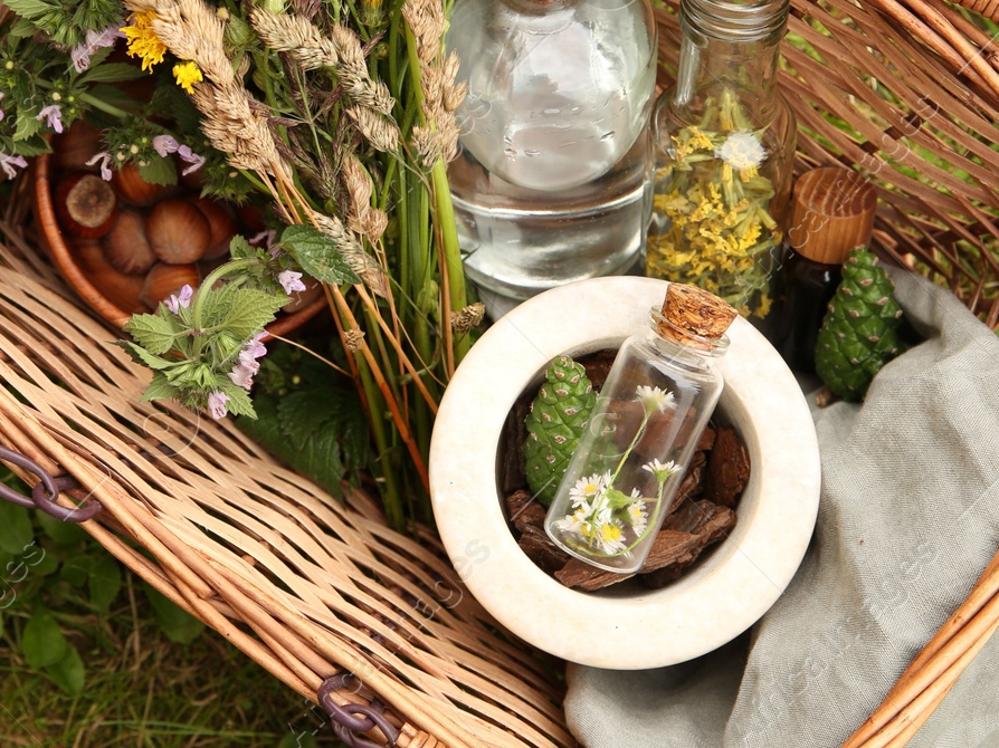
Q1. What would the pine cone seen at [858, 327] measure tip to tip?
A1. around 0.048 m

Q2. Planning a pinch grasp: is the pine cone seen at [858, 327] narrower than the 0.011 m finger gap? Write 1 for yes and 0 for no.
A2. 0

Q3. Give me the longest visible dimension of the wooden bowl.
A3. around 0.097 m

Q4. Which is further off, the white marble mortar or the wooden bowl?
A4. the wooden bowl

